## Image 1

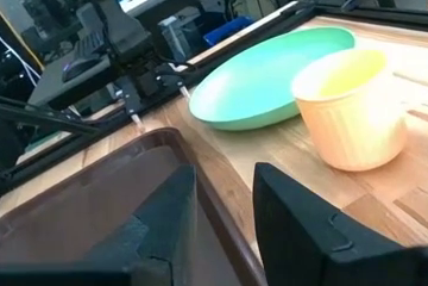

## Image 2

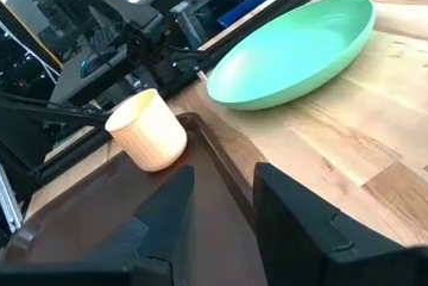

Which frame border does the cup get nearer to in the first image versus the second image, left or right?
right
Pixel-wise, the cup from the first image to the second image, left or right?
left
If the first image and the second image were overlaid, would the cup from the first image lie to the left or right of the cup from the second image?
right
